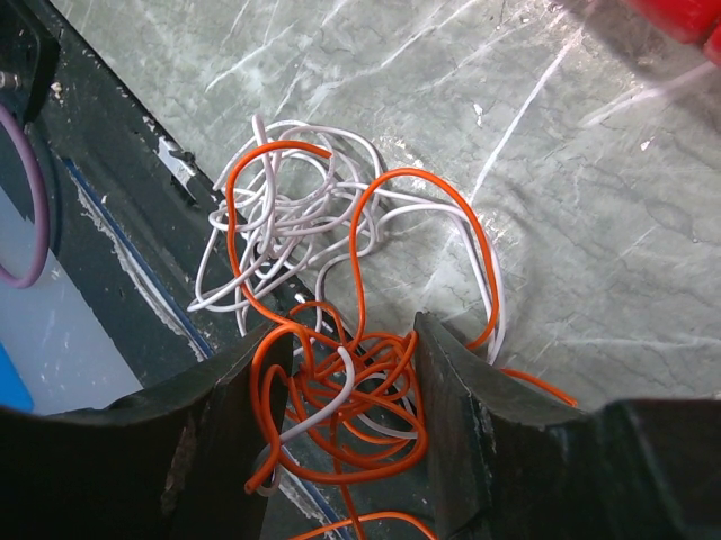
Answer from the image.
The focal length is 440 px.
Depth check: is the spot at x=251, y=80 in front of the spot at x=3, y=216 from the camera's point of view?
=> Yes
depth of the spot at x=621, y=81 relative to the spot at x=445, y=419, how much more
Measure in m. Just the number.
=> 0.025
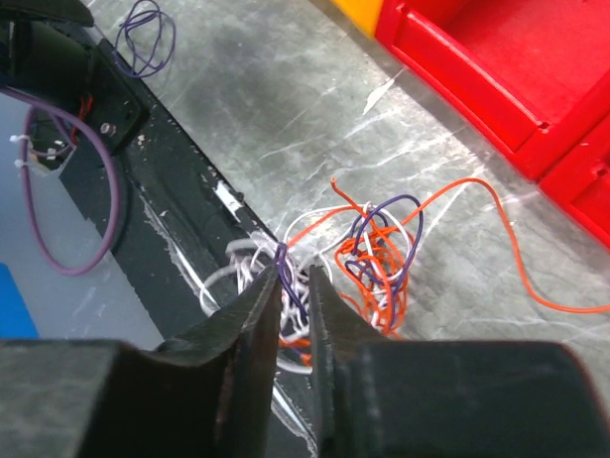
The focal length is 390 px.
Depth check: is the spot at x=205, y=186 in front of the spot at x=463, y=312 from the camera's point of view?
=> No
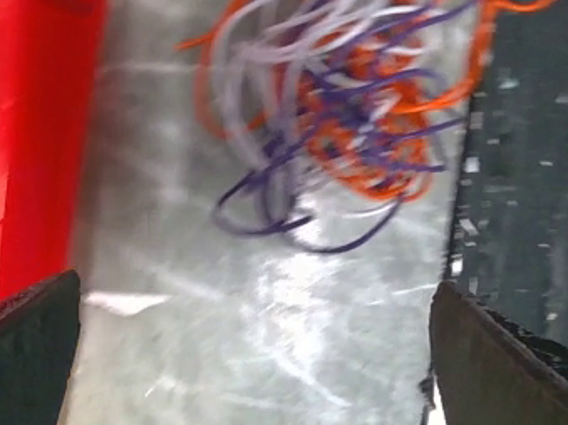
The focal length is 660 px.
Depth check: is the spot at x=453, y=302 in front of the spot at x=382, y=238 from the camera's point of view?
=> Yes
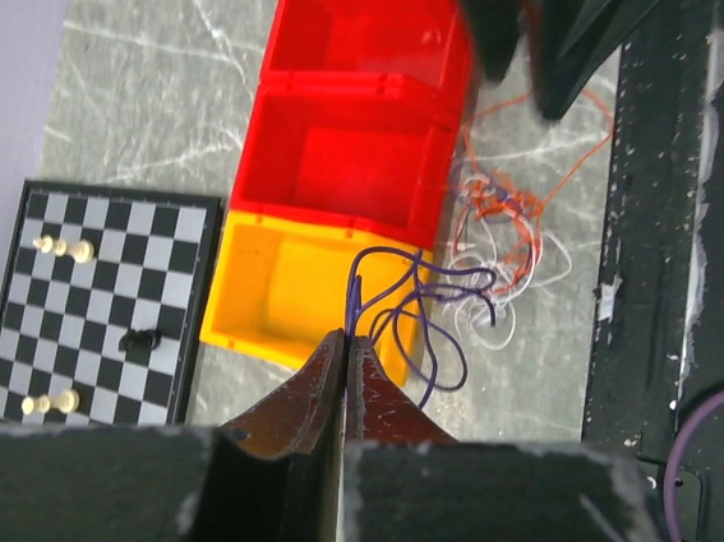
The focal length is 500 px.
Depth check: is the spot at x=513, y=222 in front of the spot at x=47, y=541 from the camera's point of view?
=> No
